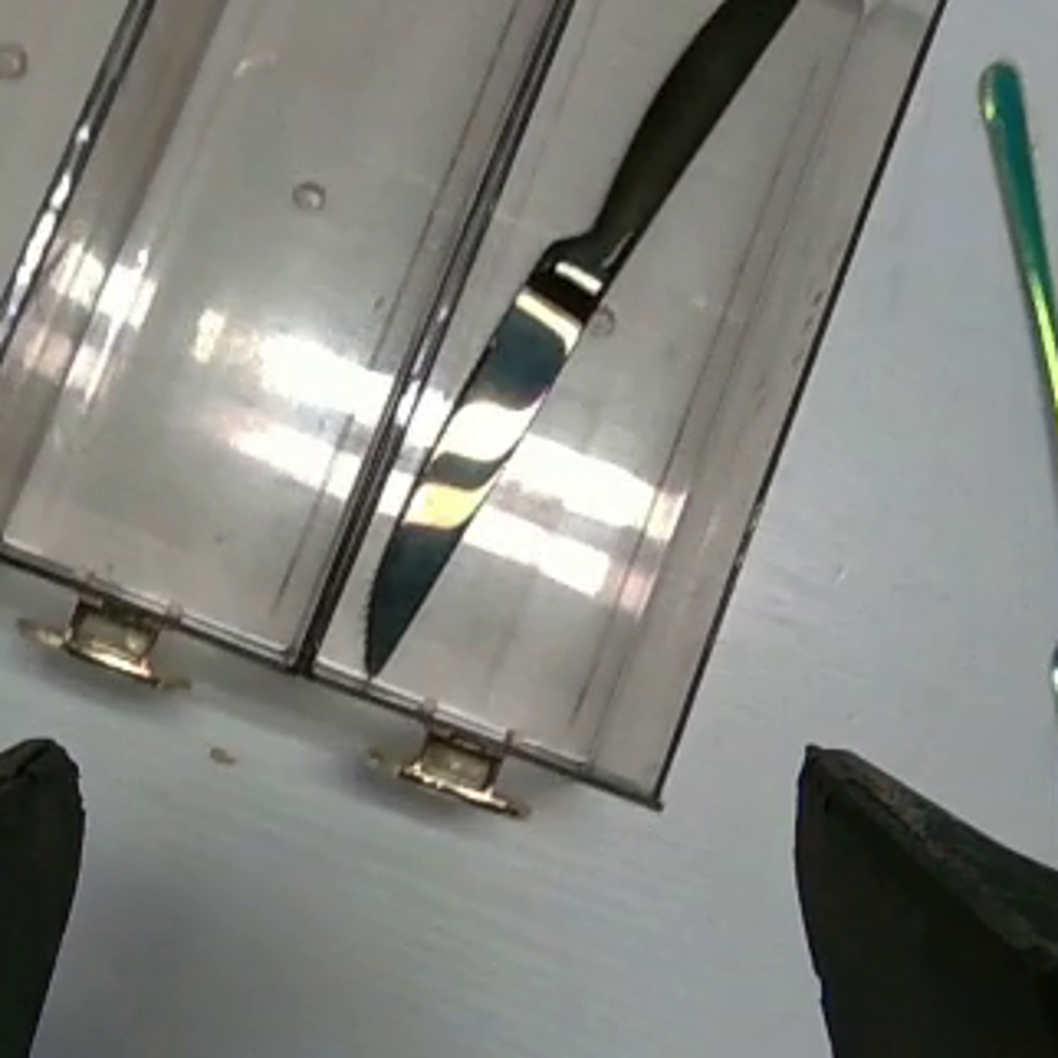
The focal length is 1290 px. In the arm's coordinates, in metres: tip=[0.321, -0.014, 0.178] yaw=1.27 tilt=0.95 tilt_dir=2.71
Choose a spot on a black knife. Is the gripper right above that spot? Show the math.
Black knife: at (586, 290)
Going straight down, the gripper lands at: (337, 731)
Offset right in the picture: about 0.061 m
Offset up in the picture: about 0.112 m
Picture right, in the arm's axes = (cos(yaw), sin(yaw)) = (cos(1.27), sin(1.27)) = (0.296, 0.955)
Picture up, in the arm's axes = (-sin(yaw), cos(yaw)) = (-0.955, 0.296)
Move = offset right * picture right + offset up * picture up = 0.061 * (0.296, 0.955) + 0.112 * (-0.955, 0.296) = (-0.089, 0.091) m
New position = tip + move = (0.321, -0.014) + (-0.089, 0.091) = (0.232, 0.077) m
Distance to move = sqrt((-0.089)^2 + 0.091^2) = 0.127 m
Lined up (within 0.02 m)? 0.127 >= 0.02, so no
